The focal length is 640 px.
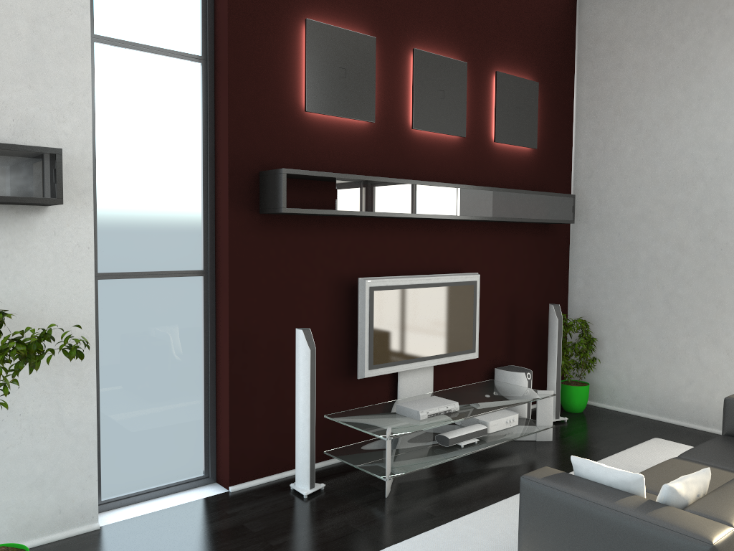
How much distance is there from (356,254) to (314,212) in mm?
776

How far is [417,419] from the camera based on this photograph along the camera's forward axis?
4.85 metres

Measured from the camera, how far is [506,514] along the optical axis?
418 centimetres

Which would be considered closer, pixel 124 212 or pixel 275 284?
pixel 124 212

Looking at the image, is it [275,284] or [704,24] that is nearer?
[275,284]

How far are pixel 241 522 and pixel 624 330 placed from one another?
4.52 meters

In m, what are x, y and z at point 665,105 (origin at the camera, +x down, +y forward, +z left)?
(-1.69, 6.30, -2.96)

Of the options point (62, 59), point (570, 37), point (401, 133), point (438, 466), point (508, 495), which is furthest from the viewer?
point (570, 37)

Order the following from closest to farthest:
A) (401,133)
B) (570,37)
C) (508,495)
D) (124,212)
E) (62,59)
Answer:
1. (62,59)
2. (124,212)
3. (508,495)
4. (401,133)
5. (570,37)

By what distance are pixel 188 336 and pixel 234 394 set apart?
0.52 metres

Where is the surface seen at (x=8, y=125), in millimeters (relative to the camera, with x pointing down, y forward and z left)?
(-834, 3529, 1992)

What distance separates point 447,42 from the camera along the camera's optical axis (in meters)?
5.73

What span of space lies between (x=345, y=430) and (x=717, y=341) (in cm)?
363

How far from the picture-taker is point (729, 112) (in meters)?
5.85

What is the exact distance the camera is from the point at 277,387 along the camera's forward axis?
476cm

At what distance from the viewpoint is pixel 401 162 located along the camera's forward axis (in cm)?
544

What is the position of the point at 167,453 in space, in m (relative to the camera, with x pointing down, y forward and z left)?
(1.25, 4.45, 1.40)

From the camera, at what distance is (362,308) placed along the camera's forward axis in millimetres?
5032

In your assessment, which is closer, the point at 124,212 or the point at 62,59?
the point at 62,59

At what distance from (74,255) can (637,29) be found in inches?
227

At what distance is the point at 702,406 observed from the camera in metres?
6.12

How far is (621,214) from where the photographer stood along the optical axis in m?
6.69

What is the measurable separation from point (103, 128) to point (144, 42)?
647mm
